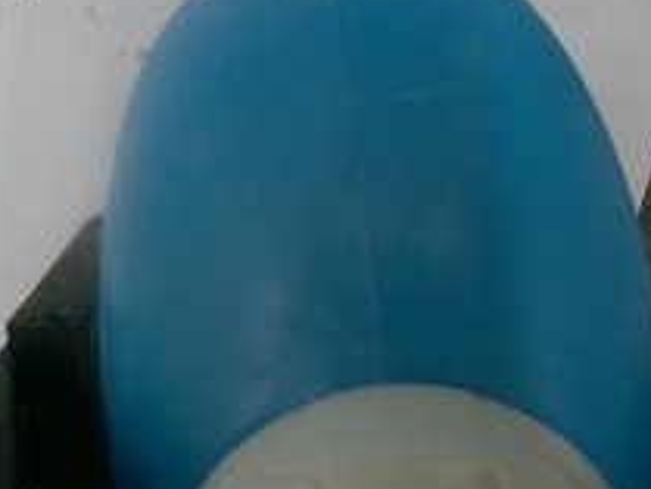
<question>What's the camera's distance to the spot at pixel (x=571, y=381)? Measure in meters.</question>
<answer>Maybe 0.068 m.</answer>
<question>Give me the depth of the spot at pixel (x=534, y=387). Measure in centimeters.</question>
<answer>That's 6.7 cm.</answer>
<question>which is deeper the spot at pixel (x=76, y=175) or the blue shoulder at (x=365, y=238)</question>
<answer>The spot at pixel (x=76, y=175) is more distant.</answer>
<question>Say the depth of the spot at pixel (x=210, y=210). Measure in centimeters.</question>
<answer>It's about 7.2 cm away.</answer>
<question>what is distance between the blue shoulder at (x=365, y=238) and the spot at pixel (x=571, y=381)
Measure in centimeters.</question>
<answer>2.4 cm</answer>
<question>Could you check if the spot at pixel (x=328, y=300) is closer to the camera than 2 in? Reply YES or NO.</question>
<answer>NO</answer>
